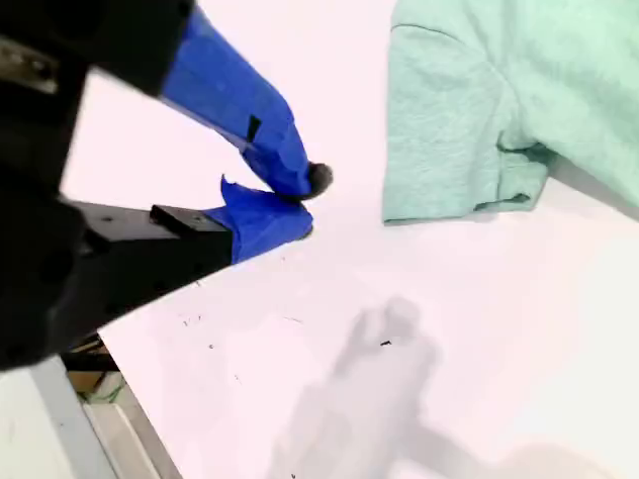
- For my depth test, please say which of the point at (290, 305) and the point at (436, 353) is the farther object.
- It would be the point at (290, 305).
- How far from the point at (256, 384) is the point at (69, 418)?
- It's about 15.5 cm.
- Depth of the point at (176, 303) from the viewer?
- Its depth is about 25.4 cm.
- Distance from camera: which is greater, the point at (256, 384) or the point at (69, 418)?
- the point at (69, 418)
